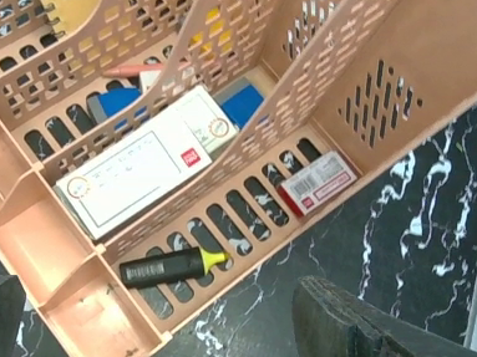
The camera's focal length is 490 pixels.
Distance of the peach file organiser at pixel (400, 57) from the gripper fingertips? Use a full sentence. Distance from the claw tips to the peach file organiser is estimated at 0.301 m.
